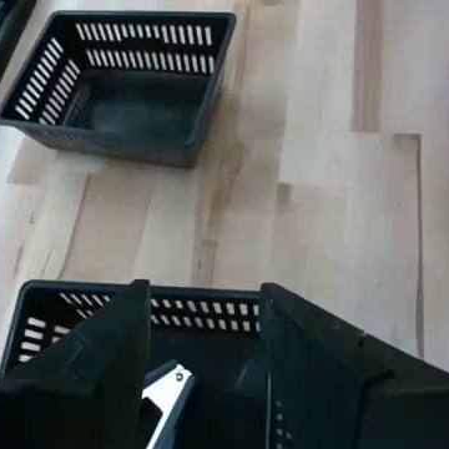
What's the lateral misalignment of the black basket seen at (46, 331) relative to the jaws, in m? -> It's 0.084 m left.
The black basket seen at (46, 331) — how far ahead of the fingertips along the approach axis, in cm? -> 11.0 cm from the fingertips.
